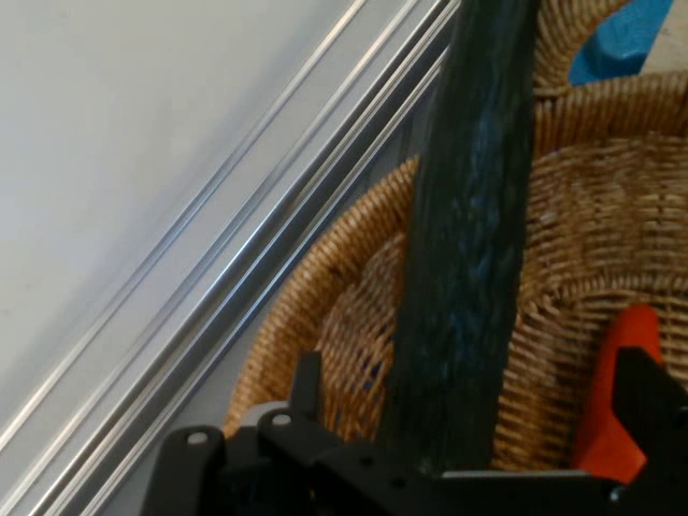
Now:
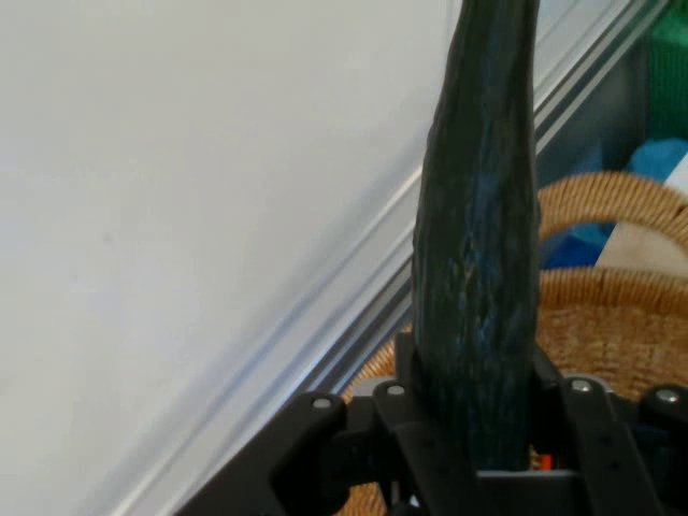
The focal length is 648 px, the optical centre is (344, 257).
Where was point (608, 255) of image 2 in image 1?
[651, 75]
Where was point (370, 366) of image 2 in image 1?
[322, 246]
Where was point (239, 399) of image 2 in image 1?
[146, 298]
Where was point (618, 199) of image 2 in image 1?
out of view
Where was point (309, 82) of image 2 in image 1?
out of view
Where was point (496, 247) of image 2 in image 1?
moved
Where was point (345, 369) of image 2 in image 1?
[287, 252]
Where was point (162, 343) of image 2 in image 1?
[24, 228]
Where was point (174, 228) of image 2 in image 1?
[13, 52]
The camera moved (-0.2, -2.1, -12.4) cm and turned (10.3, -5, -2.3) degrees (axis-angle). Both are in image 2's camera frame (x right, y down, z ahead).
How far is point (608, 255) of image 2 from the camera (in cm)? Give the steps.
In image 1: (651, 75)
Lens distortion: small
Without the rotation = (651, 75) rotated by (-10.3, 5, 2.3) degrees = (717, 204)
Parallax in x = 717 - 608 = 109 px
Pixels from centre = 717 - 344 = 373 px
Depth = (focal length * move right - pixels from centre * move ahead) / parallax = (648 * (-0.2) - 373 * (-12.4)) / 109 = (-129.6 - (-4625.2)) / 109 = 4495.6 / 109 = 41.2 cm
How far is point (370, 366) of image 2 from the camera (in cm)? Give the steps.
In image 1: (322, 246)
Lens distortion: small
Without the rotation = (322, 246) rotated by (-10.3, 5, 2.3) degrees = (377, 364)
Parallax in x = 377 - 370 = 7 px, too small to triangulate
Depth by eye: about 34.3 cm
